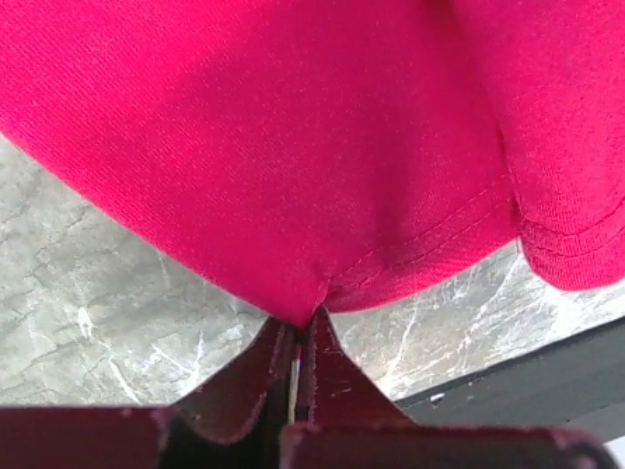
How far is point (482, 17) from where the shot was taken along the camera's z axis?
0.290 ft

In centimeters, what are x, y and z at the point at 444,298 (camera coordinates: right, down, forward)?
(4.0, 1.9, 16.4)

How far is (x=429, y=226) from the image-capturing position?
5.10 inches

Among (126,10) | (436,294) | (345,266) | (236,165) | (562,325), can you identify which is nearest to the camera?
(126,10)

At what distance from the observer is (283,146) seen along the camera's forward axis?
11.0cm

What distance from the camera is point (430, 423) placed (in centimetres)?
21.6

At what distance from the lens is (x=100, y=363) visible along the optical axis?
148mm

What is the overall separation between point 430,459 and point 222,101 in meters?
0.08

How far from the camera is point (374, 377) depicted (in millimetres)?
187

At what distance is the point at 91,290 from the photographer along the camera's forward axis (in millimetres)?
129

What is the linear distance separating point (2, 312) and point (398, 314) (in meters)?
0.10

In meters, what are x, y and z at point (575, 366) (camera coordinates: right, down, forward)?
(0.105, 0.053, 0.214)

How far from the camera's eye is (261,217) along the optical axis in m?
0.12

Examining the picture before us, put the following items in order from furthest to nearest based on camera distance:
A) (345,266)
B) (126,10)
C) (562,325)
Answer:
(562,325) > (345,266) > (126,10)

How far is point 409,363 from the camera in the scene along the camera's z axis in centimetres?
18.5

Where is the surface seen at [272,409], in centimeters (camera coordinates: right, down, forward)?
(-0.6, 2.6, 8.0)

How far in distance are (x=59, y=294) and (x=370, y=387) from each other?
0.259ft

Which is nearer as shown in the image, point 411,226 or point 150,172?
point 150,172

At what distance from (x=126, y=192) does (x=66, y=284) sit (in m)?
0.03

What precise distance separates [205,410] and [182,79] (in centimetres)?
5.6

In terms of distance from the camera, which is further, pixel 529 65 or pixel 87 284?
pixel 87 284

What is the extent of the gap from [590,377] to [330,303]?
14.4 cm
